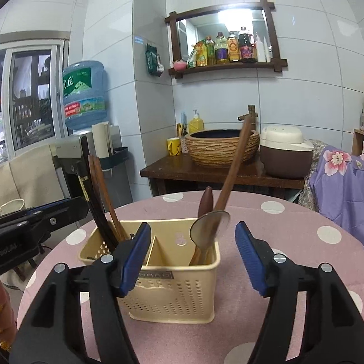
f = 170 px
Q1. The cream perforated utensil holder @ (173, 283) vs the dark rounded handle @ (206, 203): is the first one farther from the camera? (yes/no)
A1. No.

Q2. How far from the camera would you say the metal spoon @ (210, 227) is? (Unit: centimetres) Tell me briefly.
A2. Roughly 14 centimetres from the viewpoint.

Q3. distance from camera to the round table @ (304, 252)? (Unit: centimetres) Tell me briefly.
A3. 27 centimetres, roughly.

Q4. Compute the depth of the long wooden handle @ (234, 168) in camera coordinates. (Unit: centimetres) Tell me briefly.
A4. Estimated at 15 centimetres.

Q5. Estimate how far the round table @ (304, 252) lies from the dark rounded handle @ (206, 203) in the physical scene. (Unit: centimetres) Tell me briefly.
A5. Best guess: 27 centimetres.

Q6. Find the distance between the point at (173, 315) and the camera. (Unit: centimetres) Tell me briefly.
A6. About 18 centimetres.

